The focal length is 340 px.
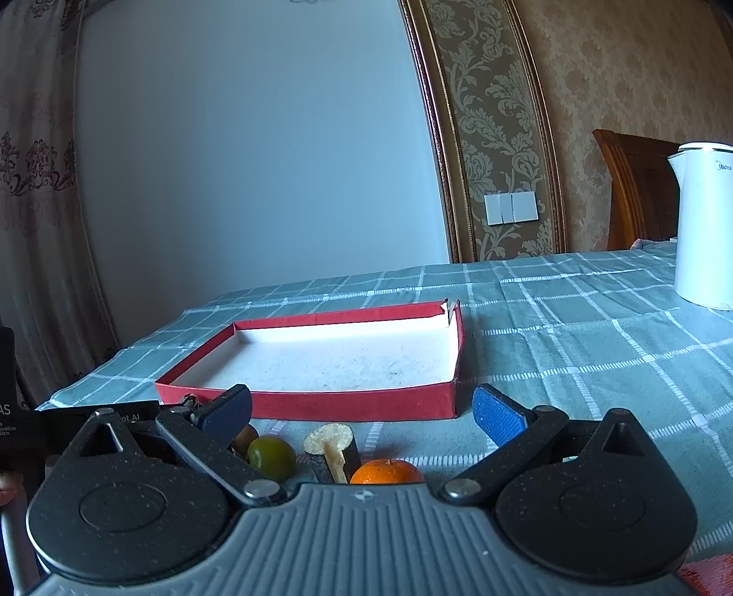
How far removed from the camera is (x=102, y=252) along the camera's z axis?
0.980 meters

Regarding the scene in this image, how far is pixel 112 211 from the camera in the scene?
950mm

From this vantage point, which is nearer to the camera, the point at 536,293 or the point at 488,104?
the point at 536,293

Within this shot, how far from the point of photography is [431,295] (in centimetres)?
57.2

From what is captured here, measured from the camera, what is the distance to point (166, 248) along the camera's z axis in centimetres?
100.5

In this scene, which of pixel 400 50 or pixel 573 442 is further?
pixel 400 50

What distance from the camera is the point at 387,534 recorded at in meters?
0.045

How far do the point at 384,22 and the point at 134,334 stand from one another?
1.385 meters

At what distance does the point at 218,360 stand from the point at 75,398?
0.868 feet

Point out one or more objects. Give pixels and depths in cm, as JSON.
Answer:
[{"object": "orange", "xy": [386, 472], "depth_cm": 17.3}]

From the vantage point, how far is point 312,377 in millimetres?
366

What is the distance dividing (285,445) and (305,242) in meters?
0.849

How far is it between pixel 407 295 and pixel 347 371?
0.871 feet

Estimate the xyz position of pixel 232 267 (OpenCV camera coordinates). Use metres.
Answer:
(-0.415, -0.122, 1.033)

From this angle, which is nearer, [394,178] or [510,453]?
[510,453]

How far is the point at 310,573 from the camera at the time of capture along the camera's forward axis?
0.120ft

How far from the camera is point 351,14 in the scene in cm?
80.5

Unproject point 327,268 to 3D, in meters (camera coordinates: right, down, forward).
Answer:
(-0.107, -0.114, 1.038)
